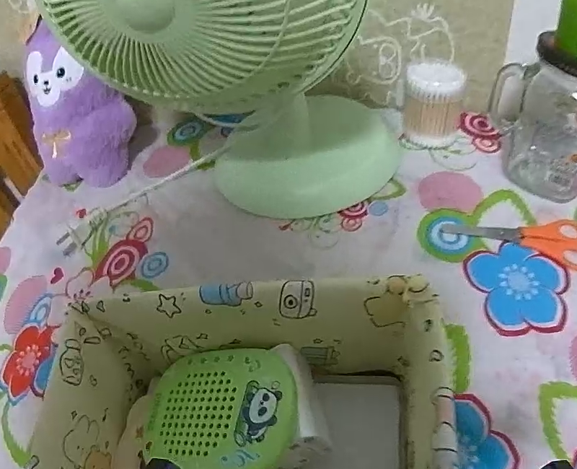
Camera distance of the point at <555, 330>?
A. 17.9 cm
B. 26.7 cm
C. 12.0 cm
B. 26.7 cm

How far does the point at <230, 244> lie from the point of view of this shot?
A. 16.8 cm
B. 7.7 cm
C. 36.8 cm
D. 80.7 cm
C. 36.8 cm

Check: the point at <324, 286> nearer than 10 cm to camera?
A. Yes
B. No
B. No

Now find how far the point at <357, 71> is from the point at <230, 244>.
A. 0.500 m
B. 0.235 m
B. 0.235 m

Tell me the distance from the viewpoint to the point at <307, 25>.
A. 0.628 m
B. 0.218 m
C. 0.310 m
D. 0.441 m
B. 0.218 m

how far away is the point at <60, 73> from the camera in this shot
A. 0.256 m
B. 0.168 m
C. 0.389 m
C. 0.389 m

